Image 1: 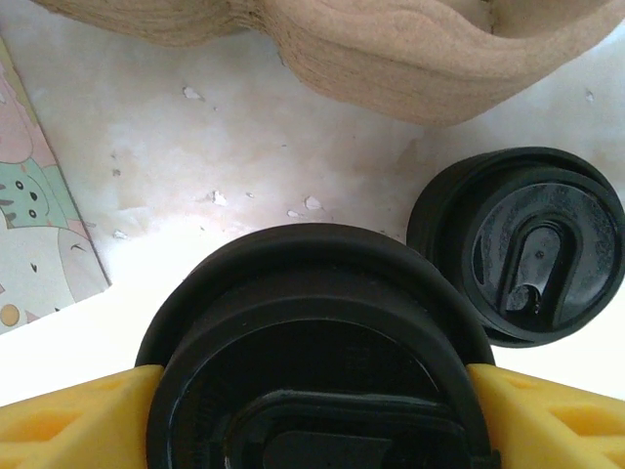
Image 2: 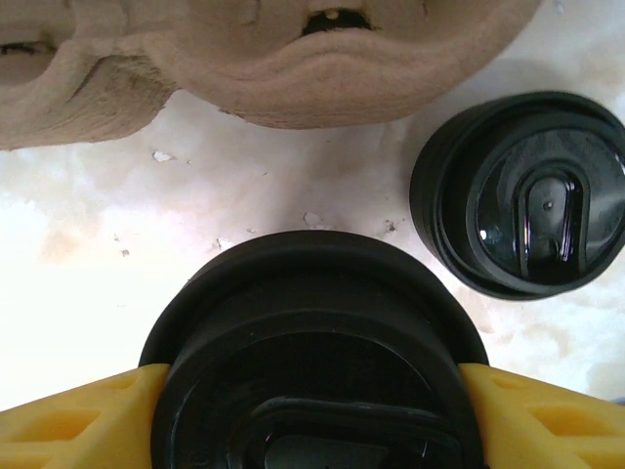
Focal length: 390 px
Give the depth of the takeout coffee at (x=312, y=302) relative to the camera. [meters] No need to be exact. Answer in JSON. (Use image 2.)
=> {"value_m": 0.08}
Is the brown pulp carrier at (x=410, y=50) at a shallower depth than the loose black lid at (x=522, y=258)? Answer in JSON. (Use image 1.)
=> {"value": true}
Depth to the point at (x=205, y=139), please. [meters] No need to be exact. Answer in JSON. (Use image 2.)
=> {"value_m": 0.19}
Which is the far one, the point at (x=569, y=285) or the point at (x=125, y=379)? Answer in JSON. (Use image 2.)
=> {"value": "point at (x=569, y=285)"}
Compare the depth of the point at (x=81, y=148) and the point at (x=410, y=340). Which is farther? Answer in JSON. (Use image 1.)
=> {"value": "point at (x=81, y=148)"}
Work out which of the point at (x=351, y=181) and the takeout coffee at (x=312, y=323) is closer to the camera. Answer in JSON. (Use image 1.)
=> {"value": "takeout coffee at (x=312, y=323)"}
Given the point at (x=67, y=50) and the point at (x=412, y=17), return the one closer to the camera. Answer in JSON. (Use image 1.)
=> {"value": "point at (x=412, y=17)"}
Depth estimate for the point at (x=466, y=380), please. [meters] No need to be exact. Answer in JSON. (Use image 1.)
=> {"value_m": 0.07}
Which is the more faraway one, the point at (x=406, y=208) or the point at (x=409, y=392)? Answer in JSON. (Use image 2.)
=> {"value": "point at (x=406, y=208)"}
